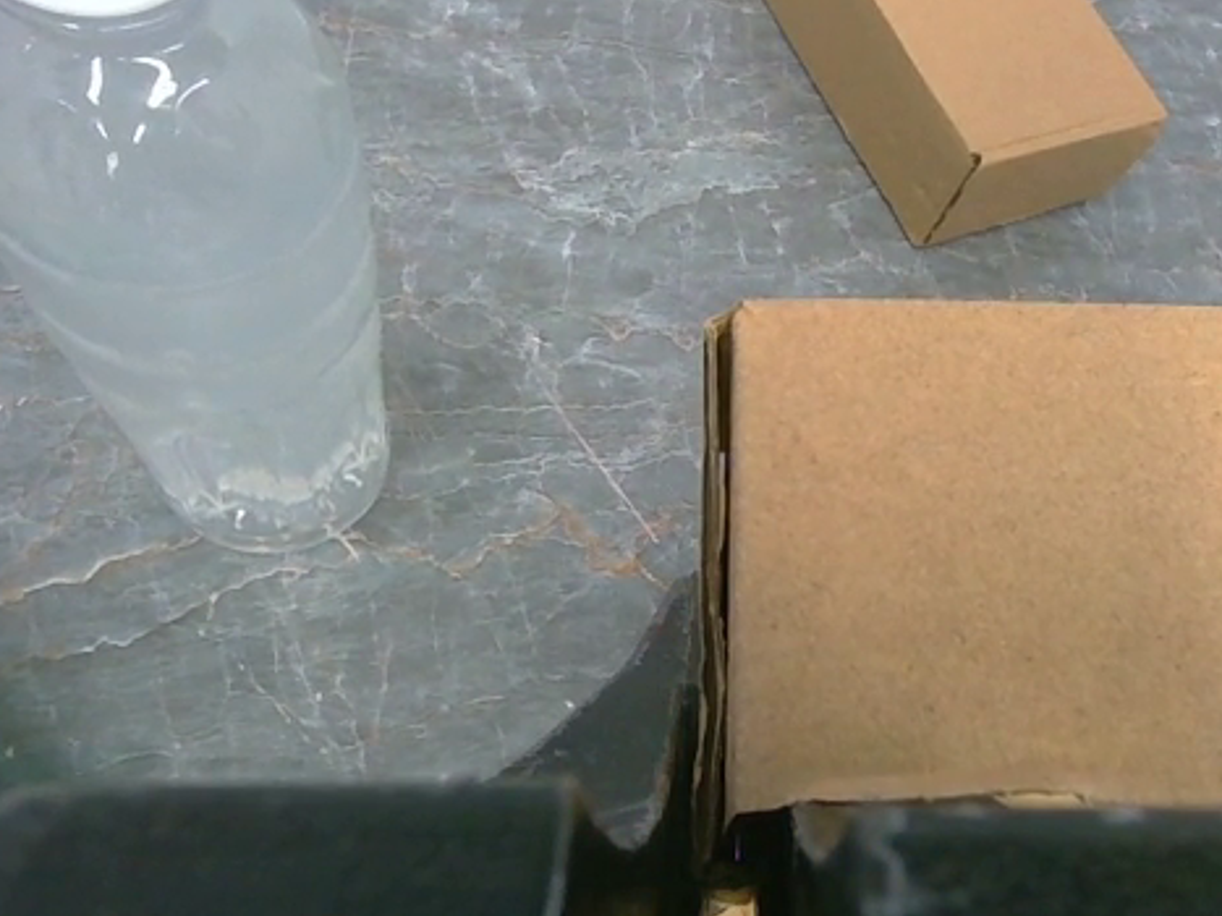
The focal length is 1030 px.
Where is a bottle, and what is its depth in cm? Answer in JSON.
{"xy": [139, 108], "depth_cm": 14.8}
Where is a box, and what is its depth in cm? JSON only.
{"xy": [987, 100], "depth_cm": 36.0}
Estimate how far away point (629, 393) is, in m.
0.342
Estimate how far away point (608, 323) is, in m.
0.350
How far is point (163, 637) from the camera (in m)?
0.279
